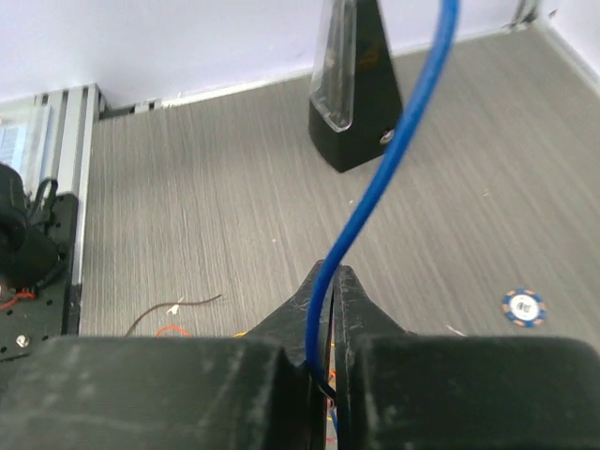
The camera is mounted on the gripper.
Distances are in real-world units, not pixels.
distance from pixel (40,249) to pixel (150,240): 105 mm
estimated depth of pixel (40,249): 444 mm
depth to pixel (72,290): 469 mm
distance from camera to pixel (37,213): 514 mm
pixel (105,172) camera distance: 560 mm
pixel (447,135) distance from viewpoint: 521 mm
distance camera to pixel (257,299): 435 mm
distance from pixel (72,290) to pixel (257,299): 207 mm
